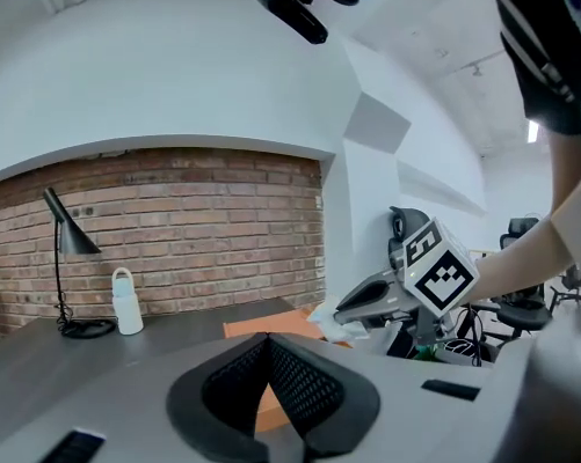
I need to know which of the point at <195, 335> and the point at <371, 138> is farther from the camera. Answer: point at <371, 138>
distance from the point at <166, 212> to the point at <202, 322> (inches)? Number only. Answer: 18.1
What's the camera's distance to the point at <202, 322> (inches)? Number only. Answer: 21.1
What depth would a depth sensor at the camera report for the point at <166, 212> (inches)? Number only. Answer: 23.9
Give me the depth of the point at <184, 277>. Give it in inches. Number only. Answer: 24.6
